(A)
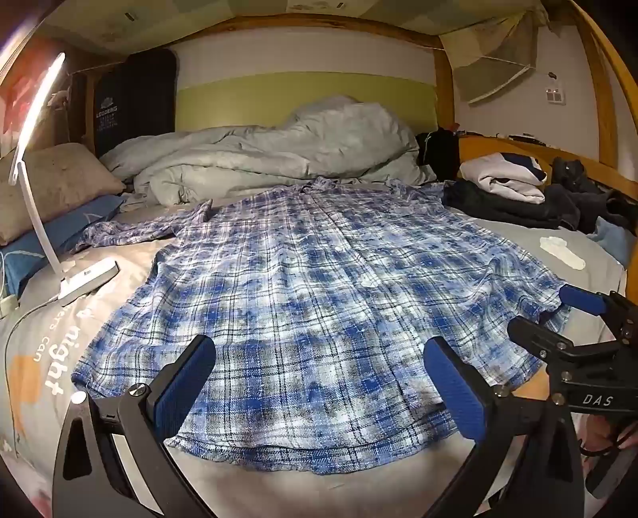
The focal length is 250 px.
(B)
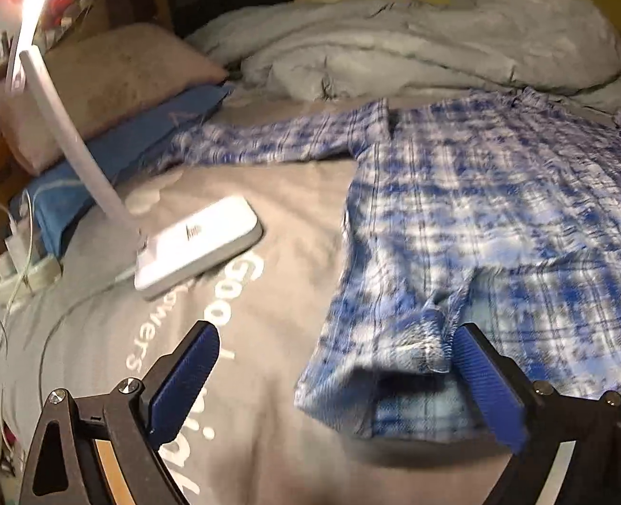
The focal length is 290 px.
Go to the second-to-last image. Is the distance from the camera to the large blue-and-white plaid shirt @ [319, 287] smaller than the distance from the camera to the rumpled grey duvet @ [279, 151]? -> yes
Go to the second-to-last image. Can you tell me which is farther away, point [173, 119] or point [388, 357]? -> point [173, 119]
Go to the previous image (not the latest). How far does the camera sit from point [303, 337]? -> 20.9 centimetres
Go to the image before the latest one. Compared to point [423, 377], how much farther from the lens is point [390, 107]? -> 91.8 centimetres
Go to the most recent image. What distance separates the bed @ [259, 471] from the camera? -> 12.0 centimetres
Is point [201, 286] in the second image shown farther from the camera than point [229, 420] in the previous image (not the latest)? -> yes
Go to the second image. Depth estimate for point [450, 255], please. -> 20.2 centimetres
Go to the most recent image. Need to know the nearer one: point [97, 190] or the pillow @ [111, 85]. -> point [97, 190]
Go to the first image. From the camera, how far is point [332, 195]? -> 68.4 centimetres
